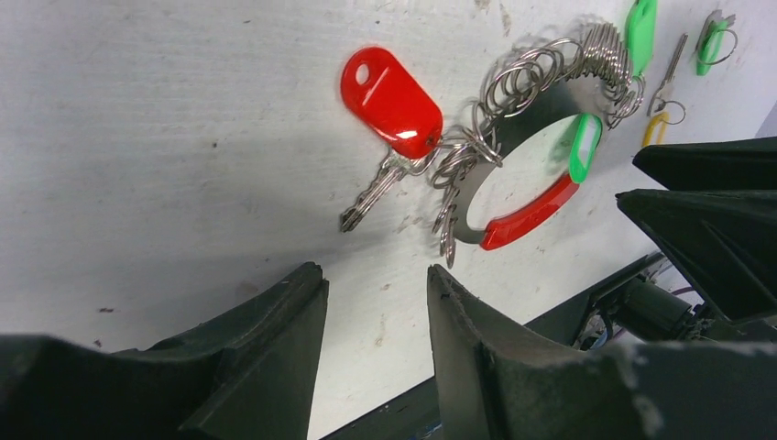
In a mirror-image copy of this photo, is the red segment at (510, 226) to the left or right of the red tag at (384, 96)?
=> left
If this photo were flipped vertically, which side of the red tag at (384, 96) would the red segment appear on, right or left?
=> right
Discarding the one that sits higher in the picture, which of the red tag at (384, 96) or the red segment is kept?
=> the red segment
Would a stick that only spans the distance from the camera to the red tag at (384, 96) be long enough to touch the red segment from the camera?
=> no
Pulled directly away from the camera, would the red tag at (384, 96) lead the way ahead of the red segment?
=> no
